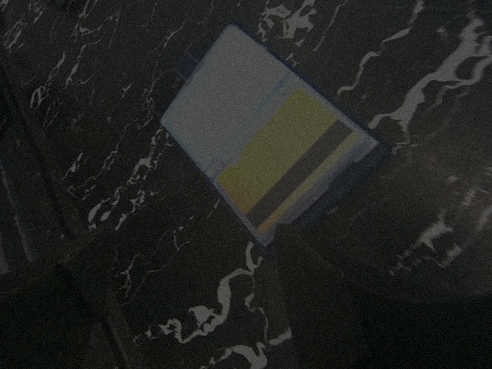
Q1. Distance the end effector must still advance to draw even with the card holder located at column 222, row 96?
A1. approx. 12.9 cm

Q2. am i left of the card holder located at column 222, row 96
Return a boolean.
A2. true

